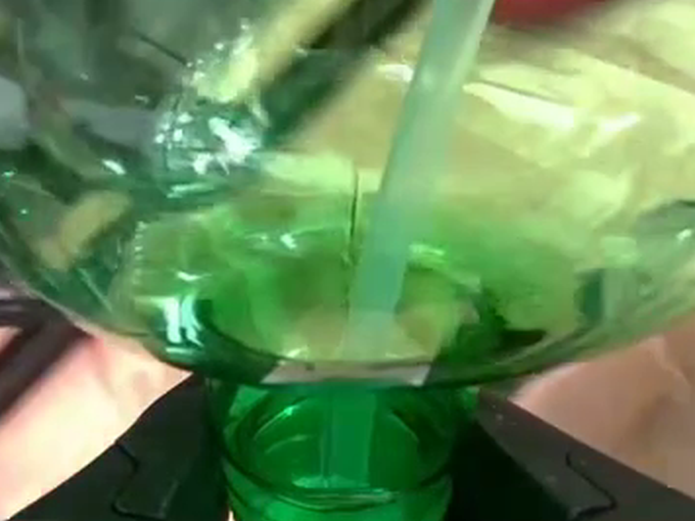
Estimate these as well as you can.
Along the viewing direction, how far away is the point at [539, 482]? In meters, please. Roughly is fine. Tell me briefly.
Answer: The depth of the point at [539, 482] is 0.07 m.
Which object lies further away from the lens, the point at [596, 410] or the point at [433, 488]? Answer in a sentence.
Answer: Of the point at [596, 410] and the point at [433, 488], the one with the larger depth is the point at [596, 410].
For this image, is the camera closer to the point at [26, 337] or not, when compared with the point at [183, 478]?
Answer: nope
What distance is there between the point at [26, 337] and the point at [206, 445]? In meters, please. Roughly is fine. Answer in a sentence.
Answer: A straight line from the point at [26, 337] to the point at [206, 445] would be 0.61 m long.
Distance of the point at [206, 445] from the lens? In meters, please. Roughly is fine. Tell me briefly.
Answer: The depth at the point at [206, 445] is 0.07 m.
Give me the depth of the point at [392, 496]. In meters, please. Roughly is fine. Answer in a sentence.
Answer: In this image, the depth of the point at [392, 496] is roughly 0.07 m.
